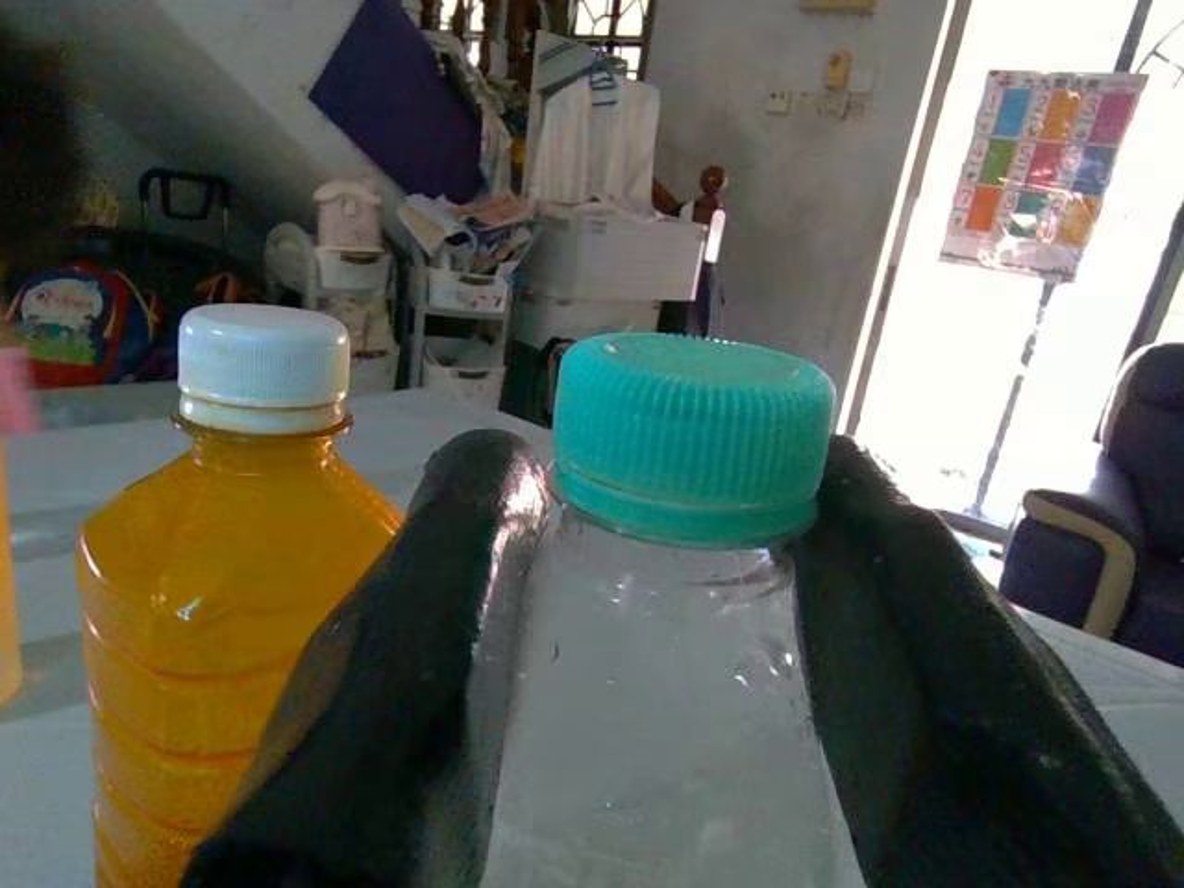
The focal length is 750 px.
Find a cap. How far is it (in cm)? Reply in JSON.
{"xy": [696, 433], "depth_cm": 7.0}
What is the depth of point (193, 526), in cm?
13.5
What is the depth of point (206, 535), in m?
0.134
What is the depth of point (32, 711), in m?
0.297
